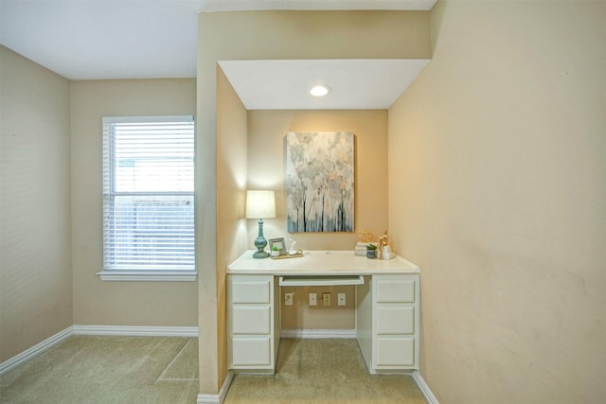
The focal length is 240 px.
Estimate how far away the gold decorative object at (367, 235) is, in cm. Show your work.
Opposite edges: (358, 238), (377, 238)
Physical span ≈ 18.6 cm
Span in the image = 377 - 358 = 19 px
Distance = focal length · physical span / span in the image = 240 · 18.6 / 19 = 234.9 cm
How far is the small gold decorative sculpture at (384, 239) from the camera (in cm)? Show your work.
Opposite edges: (384, 230), (384, 246)
Physical span ≈ 14.6 cm
Span in the image = 246 - 230 = 16 px
Distance = focal length · physical span / span in the image = 240 · 14.6 / 16 = 219.0 cm
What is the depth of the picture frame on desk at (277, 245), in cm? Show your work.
Opposite edges: (275, 237), (278, 255)
Physical span ≈ 16.2 cm
Span in the image = √((278 - 275)² + (255 - 237)²) = 18 px
Distance = focal length · physical span / span in the image = 240 · 16.2 / 18 = 216.0 cm
